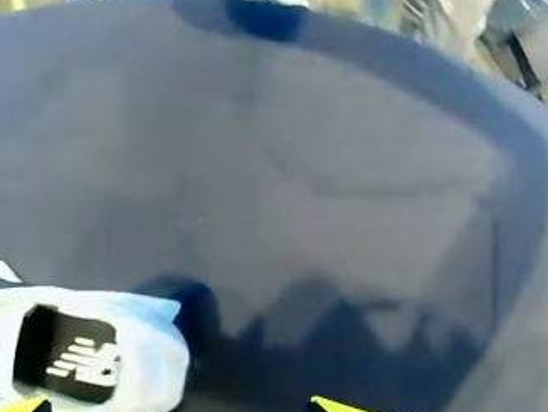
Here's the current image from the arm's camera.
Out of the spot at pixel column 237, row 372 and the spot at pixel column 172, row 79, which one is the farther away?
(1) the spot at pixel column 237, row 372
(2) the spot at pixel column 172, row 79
2
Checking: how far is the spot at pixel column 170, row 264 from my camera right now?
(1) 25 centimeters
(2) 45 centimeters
1
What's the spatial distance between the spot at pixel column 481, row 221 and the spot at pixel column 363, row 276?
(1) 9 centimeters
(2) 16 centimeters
2
